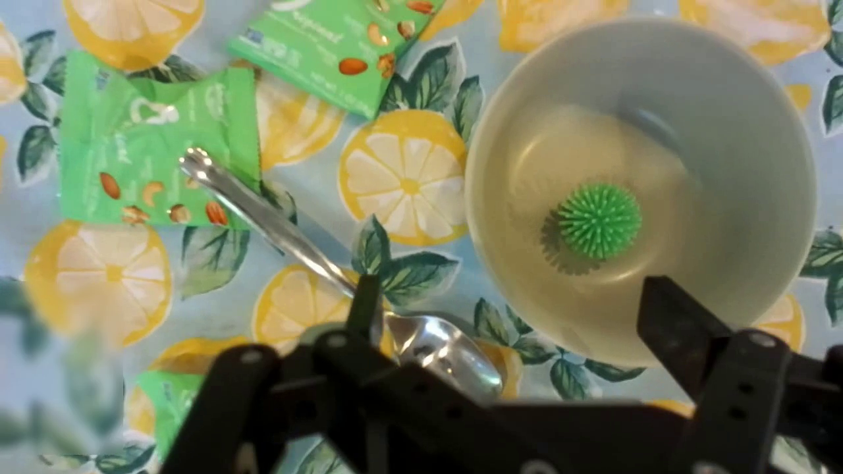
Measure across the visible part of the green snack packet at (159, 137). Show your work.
True span ≈ 7.5 cm
Edge pixels: (155, 224), (163, 83)
Apparent span = √((163 − 155)² + (224 − 83)²) = 141 px
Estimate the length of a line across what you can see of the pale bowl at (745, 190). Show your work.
True span ≈ 14.8 cm
Edge pixels: (479, 254), (800, 120)
Apparent span = √((800 − 479)² + (254 − 120)²) = 348 px
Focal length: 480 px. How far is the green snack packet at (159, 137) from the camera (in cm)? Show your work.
Depth = focal length × true span ÷ apparent span = 480 × 7.5 ÷ 141 = 25.5 cm
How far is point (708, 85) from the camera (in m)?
0.222
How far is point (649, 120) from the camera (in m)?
0.254
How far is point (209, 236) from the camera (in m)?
0.269
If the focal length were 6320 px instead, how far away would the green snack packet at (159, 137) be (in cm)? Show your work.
Depth = focal length × true span ÷ apparent span = 6320 × 7.5 ÷ 141 = 336.2 cm
